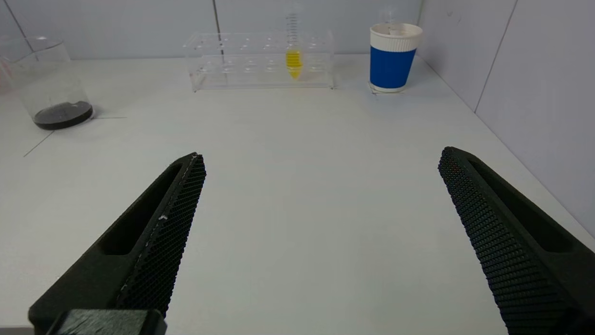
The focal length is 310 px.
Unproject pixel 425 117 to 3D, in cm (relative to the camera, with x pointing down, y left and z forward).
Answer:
(-7.1, -18.1, 44.1)

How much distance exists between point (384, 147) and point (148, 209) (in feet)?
1.070

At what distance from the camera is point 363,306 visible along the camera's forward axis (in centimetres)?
22.1

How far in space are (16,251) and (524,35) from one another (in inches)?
21.64

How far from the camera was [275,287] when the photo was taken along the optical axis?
235mm

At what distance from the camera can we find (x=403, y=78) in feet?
1.613

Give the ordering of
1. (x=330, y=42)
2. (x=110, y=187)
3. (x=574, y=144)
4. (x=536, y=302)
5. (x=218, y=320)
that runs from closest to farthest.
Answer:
(x=536, y=302) → (x=218, y=320) → (x=574, y=144) → (x=110, y=187) → (x=330, y=42)

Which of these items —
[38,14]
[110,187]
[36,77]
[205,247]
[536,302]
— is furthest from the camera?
[38,14]

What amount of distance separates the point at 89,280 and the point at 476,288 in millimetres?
251

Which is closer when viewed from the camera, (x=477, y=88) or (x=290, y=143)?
(x=290, y=143)

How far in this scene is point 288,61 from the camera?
51.1 cm

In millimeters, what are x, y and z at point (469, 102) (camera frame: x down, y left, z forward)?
(-96, -255, 461)

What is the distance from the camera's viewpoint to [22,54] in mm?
392

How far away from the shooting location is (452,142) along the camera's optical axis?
388 millimetres

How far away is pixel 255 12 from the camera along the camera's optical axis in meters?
0.617

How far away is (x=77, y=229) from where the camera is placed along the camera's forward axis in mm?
285

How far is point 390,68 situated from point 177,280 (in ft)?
1.345

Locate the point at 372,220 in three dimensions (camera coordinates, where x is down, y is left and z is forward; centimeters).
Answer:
(4.9, -7.0, 28.8)

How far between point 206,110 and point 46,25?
445 millimetres

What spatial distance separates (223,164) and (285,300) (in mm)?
184

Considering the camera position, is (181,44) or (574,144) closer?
(574,144)

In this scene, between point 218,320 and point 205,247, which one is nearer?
point 218,320

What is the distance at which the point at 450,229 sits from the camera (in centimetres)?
27.6
